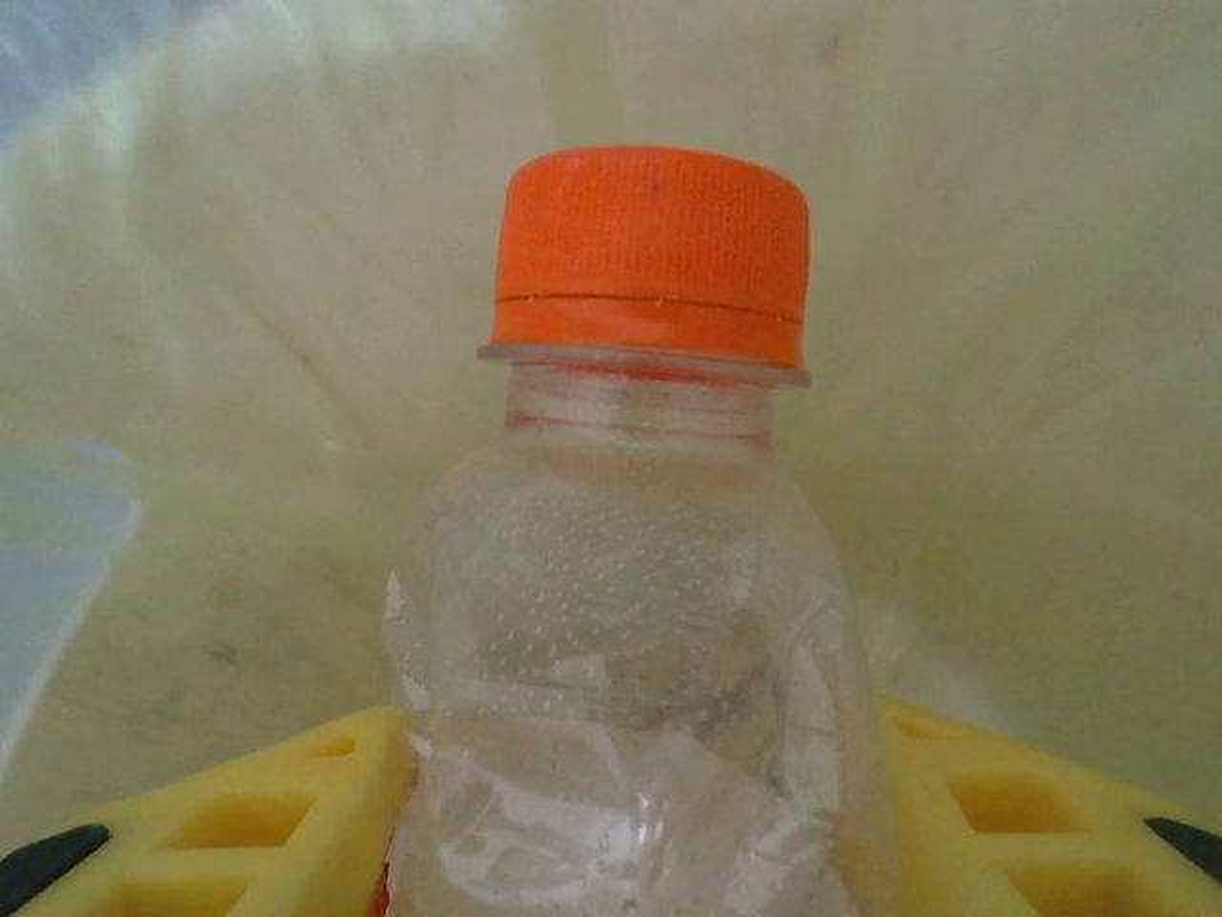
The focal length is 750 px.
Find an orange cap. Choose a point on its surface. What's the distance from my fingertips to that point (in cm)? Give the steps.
Where the fingertips would meet: at (622, 741), depth: about 9.3 cm
Orange cap: at (634, 247), depth: about 7.4 cm
Forward = object depth - fingertip depth = 7.4 - 9.3 = -1.9 cm
Right of the fingertips: about 0.1 cm
Down from the fingertips: about -5.7 cm
Distance = sqrt(forward^2 + right^2 + down^2) = sqrt((-1.9)^2 + 0.1^2 + (-5.7)^2) = 6.0 cm
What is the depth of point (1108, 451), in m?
0.16
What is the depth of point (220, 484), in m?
0.14
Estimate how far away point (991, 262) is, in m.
0.13
